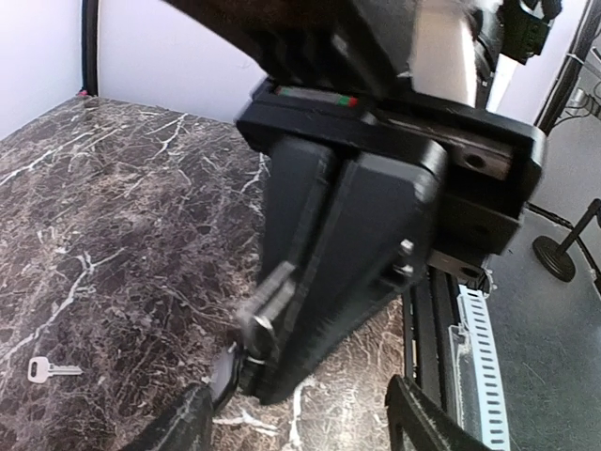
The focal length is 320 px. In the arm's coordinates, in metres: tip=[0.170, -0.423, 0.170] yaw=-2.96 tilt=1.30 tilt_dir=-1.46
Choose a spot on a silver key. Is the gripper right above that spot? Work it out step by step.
Silver key: at (40, 370)
Going straight down, the gripper lands at: (300, 398)
Offset right in the image ≈ -0.184 m
Offset up in the image ≈ 0.036 m
Image right, in the arm's axes = (cos(yaw), sin(yaw)) = (cos(-2.96), sin(-2.96)) = (-0.984, -0.181)
Image up, in the arm's axes = (-sin(yaw), cos(yaw)) = (0.181, -0.984)
Move = offset right × image right + offset up × image up = -0.184 × (-0.984, -0.181) + 0.036 × (0.181, -0.984) = (0.188, -0.002) m
Target = tip + move = (0.170, -0.423) + (0.188, -0.002) = (0.358, -0.425) m
Distance to move = √(0.188² + (-0.002)²) = 0.188 m
Lined up (within 0.02 m)? 0.188 ≥ 0.02, so no
